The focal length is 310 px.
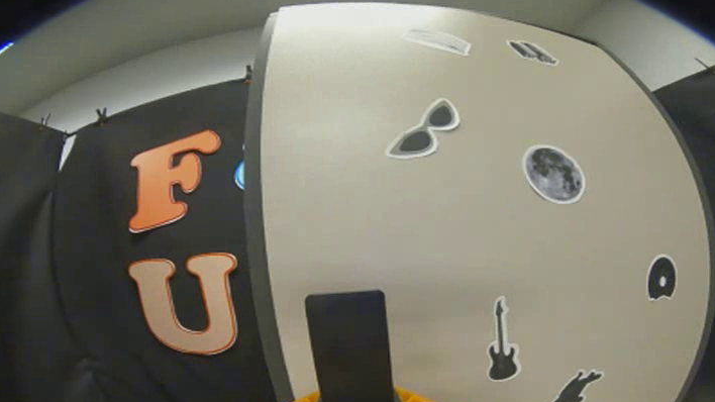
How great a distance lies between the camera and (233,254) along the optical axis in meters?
0.672

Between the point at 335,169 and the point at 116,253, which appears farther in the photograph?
the point at 116,253

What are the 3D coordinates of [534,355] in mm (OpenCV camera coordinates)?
(110, 95, 138)

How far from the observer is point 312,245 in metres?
0.152

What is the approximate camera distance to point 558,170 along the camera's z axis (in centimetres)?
16.6

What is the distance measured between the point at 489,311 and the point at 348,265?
8.2 centimetres

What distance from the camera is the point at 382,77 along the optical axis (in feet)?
0.595

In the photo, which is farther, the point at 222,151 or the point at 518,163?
the point at 222,151

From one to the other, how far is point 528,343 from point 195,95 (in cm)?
98.9

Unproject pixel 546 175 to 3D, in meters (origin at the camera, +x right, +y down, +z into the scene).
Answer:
(0.117, -0.028, 0.165)

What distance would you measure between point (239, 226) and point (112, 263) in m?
0.396

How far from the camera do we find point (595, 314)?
14.2 centimetres

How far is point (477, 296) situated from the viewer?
0.483 feet

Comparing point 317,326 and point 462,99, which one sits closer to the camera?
point 317,326

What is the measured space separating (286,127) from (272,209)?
0.057m

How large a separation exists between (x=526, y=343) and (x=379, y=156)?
14.9 centimetres

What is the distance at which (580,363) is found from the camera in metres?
0.134

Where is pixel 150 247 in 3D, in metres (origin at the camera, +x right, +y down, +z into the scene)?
(-0.522, 0.092, 0.634)

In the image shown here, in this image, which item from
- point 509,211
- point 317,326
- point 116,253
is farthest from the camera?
point 116,253

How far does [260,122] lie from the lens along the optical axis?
0.171 m

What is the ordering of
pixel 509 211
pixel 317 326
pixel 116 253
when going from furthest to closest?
pixel 116 253
pixel 509 211
pixel 317 326

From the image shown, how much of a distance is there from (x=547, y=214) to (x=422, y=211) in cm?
8.1

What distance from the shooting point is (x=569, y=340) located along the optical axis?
0.139 metres
